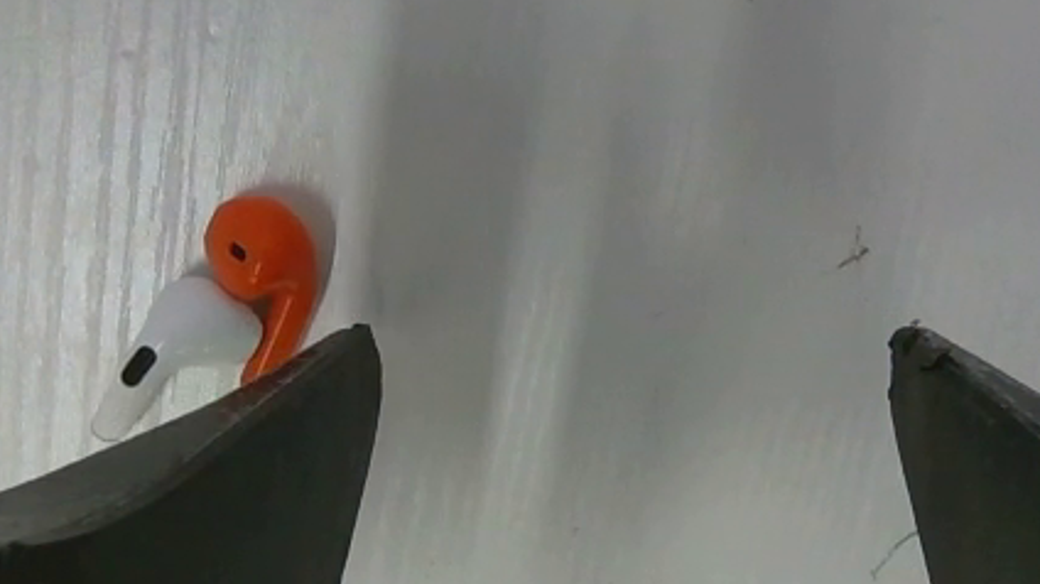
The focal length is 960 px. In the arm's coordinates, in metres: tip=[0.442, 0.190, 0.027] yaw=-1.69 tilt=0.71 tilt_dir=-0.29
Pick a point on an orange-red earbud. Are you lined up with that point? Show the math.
Orange-red earbud: pixel (261, 249)
Spot straight below the gripper: (620, 319)
Gap right in the picture ≈ -0.055 m
Gap up in the picture ≈ 0.017 m
Picture right, in the arm's axes = (cos(yaw), sin(yaw)) = (cos(-1.69), sin(-1.69)) = (-0.119, -0.993)
Picture up, in the arm's axes = (-sin(yaw), cos(yaw)) = (0.993, -0.119)
Move = gap right × picture right + gap up × picture up = -0.055 × (-0.119, -0.993) + 0.017 × (0.993, -0.119) = (0.023, 0.053) m
Goal = tip + move = (0.442, 0.190) + (0.023, 0.053) = (0.465, 0.243) m
Distance to move = √(0.023² + 0.053²) = 0.058 m
Lined up (within 0.02 m)? 0.058 ≥ 0.02, so no
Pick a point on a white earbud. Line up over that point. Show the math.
White earbud: pixel (195, 327)
Spot straight below the gripper: (620, 319)
Gap right in the picture ≈ -0.069 m
Gap up in the picture ≈ 0.002 m
Picture right, in the arm's axes = (cos(yaw), sin(yaw)) = (cos(-1.69), sin(-1.69)) = (-0.119, -0.993)
Picture up, in the arm's axes = (-sin(yaw), cos(yaw)) = (0.993, -0.119)
Move = gap right × picture right + gap up × picture up = -0.069 × (-0.119, -0.993) + 0.002 × (0.993, -0.119) = (0.010, 0.068) m
Goal = tip + move = (0.442, 0.190) + (0.010, 0.068) = (0.452, 0.258) m
Distance to move = √(0.010² + 0.068²) = 0.069 m
Lined up already (within 0.02 m)? 0.069 ≥ 0.02, so no
